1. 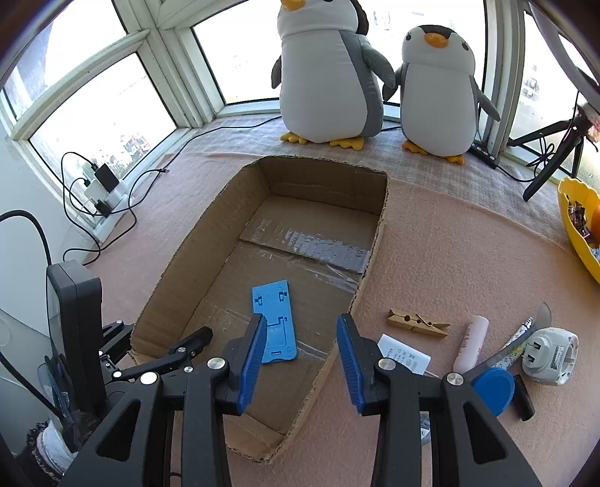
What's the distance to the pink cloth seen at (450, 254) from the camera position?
The depth is 21.0 cm.
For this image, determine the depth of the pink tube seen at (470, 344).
The pink tube seen at (470, 344) sits about 14.8 cm away.
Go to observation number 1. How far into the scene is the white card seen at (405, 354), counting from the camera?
Roughly 15.7 cm.
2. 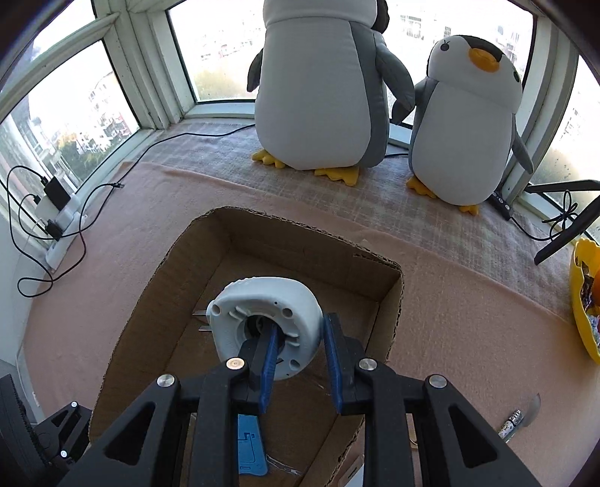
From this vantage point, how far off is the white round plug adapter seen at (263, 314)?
About 10.3 cm.
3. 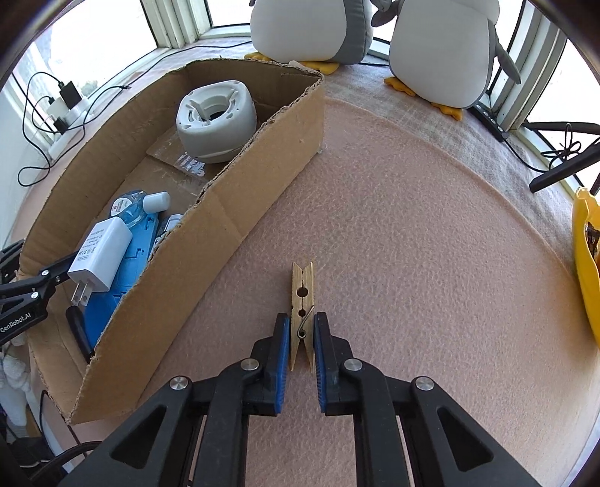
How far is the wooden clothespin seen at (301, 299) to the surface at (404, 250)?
Estimated: 7.2 cm.
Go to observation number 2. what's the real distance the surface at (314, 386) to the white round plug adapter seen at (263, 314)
Looks like 9.7 cm.
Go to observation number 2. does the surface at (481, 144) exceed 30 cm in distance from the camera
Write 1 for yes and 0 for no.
0
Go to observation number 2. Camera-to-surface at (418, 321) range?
Roughly 18.3 cm.
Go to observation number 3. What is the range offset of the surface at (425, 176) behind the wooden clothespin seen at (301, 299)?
3.3 cm more distance.
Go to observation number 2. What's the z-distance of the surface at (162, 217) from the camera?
Looks like 27.2 cm.
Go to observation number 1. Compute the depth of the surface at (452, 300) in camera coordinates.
The camera is 18.7 cm from the surface at (452, 300).
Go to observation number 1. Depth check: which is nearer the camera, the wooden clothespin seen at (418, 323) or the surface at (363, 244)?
Should be the wooden clothespin seen at (418, 323).
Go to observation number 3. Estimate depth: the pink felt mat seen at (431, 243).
The depth is 13.9 cm.
